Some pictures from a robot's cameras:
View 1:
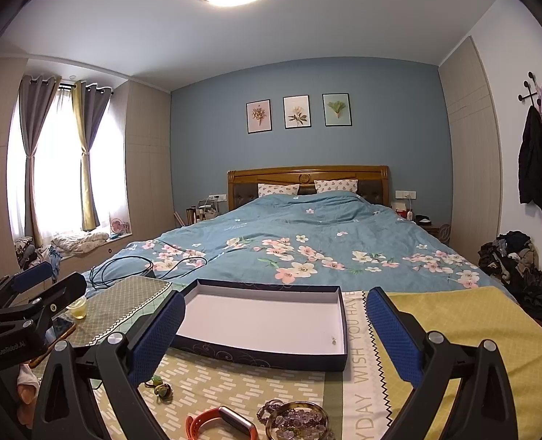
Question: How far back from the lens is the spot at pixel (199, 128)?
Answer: about 2.7 m

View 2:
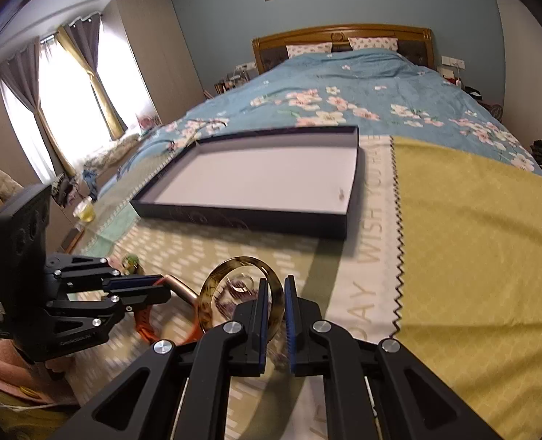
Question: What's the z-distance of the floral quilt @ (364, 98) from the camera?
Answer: about 0.7 m

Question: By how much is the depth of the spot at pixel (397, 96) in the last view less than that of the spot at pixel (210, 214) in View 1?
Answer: 1.9 m

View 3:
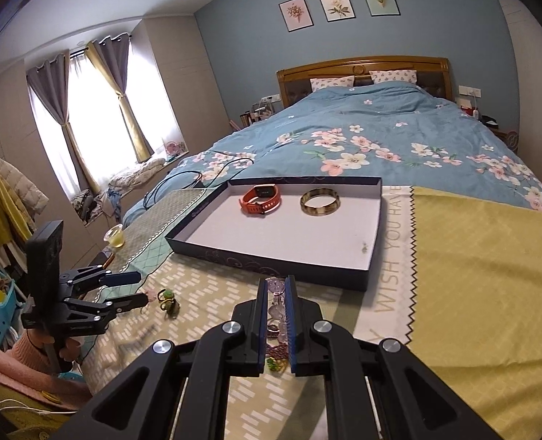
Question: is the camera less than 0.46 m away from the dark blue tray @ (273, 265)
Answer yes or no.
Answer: yes

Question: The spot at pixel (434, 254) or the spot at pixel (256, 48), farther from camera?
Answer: the spot at pixel (256, 48)

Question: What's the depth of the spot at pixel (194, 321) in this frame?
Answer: about 0.2 m

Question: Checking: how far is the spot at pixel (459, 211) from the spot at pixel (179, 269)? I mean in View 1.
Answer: about 2.6 m

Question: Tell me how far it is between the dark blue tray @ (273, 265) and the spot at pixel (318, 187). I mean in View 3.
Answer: about 0.2 m

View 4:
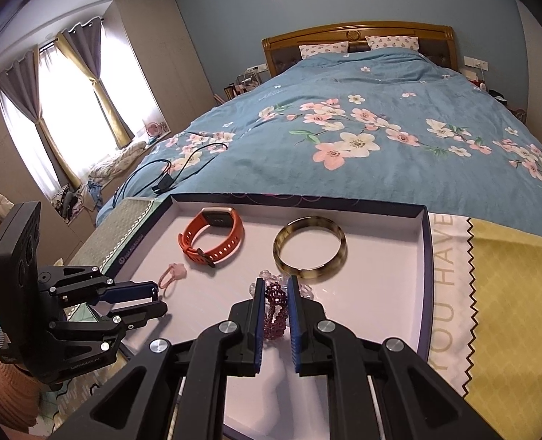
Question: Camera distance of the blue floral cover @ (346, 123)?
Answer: about 0.5 m

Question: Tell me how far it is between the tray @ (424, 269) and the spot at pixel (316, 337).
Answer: about 0.1 m

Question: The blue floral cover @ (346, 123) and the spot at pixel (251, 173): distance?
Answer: about 0.3 m

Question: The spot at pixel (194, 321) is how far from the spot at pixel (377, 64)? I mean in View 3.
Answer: about 2.3 m

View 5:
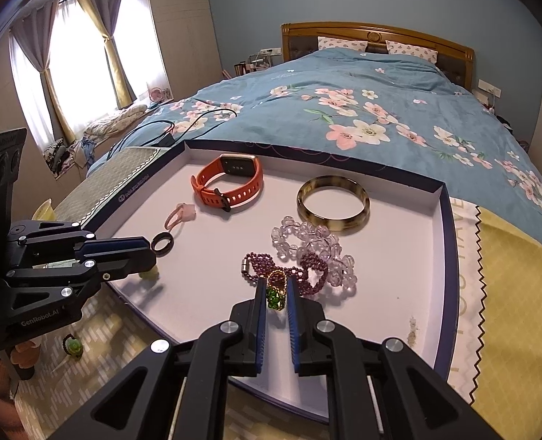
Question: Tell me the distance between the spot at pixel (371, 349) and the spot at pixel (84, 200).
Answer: about 0.4 m

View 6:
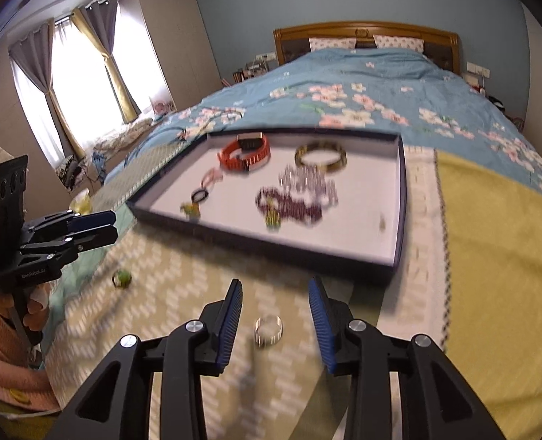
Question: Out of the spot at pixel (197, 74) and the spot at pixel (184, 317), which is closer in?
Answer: the spot at pixel (184, 317)

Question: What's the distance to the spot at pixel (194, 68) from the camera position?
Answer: about 2.1 m

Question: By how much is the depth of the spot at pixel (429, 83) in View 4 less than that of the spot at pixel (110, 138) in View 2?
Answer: 1.2 m

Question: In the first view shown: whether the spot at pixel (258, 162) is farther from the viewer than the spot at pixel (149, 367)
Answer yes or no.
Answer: yes

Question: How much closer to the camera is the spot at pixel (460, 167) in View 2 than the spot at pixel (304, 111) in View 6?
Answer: 0.3 m

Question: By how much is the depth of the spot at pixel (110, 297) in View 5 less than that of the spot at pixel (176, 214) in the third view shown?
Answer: 0.3 m

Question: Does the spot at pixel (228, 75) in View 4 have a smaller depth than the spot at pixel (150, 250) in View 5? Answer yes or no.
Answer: no

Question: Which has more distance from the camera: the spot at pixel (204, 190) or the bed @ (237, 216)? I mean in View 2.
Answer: the spot at pixel (204, 190)

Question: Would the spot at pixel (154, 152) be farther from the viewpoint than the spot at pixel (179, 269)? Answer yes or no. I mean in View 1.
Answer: yes

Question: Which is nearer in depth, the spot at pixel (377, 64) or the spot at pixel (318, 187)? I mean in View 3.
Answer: the spot at pixel (318, 187)

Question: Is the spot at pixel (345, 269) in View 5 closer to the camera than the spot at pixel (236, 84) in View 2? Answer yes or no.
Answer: yes

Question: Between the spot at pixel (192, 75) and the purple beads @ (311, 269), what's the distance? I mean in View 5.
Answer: about 2.7 m

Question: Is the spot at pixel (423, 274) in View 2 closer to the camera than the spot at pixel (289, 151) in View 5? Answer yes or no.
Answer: yes

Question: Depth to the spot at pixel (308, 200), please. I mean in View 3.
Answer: about 0.4 m

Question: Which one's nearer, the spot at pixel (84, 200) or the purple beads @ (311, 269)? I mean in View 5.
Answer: the purple beads @ (311, 269)

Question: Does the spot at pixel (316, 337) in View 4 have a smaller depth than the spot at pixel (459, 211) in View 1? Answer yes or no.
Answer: yes

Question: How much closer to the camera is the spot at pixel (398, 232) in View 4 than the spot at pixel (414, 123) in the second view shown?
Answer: 0.3 m

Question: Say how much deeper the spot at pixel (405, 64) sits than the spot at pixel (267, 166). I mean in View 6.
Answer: about 0.8 m

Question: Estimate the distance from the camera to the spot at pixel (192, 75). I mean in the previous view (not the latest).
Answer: about 2.0 m

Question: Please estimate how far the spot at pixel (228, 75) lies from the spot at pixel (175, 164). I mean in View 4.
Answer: about 2.1 m

